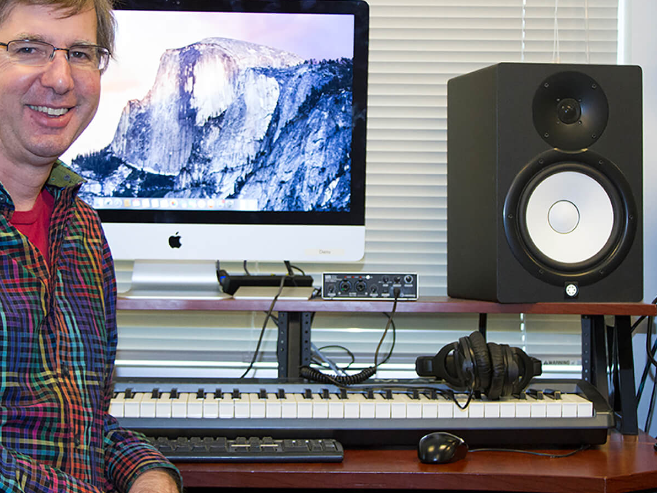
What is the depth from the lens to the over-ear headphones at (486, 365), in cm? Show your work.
Edges: (419, 356), (521, 392)
Real span across the line of sight ≈ 18.3 cm
Span in the image = sqrt((521 - 419)^2 + (392 - 356)^2) = 108 px
Focal length ≈ 830 px
Depth = focal length * real span / span in the image = 830 * 18.3 / 108 = 140.6 cm
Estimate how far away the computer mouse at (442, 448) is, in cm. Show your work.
Edges: (417, 448), (467, 448)
Real span across the line of sight ≈ 7.8 cm
Span in the image = 467 - 417 = 50 px
Depth = focal length * real span / span in the image = 830 * 7.8 / 50 = 129.5 cm
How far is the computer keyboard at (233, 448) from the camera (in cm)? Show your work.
Edges: (157, 448), (343, 449)
Real span across the line of sight ≈ 28.9 cm
Span in the image = sqrt((343 - 157)^2 + (449 - 448)^2) = 186 px
Depth = focal length * real span / span in the image = 830 * 28.9 / 186 = 129.0 cm
